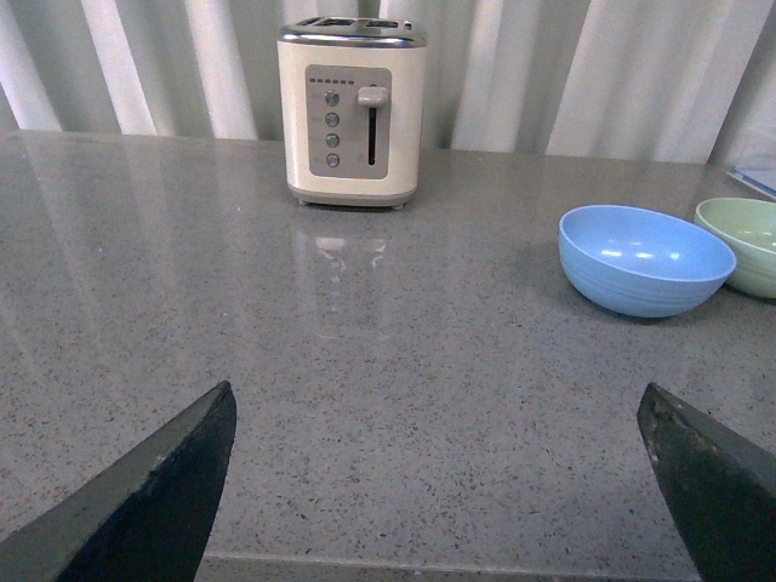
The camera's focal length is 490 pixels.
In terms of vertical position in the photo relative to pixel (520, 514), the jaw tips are further up.
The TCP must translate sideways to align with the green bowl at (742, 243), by 0.28 m to the right.
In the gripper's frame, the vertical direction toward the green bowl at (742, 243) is down.
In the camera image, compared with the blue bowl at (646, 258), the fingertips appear lower.
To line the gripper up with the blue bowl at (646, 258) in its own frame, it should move 0.22 m to the right and 0.12 m down.
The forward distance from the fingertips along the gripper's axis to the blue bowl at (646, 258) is 0.31 m.
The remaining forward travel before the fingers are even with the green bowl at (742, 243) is 0.28 m.
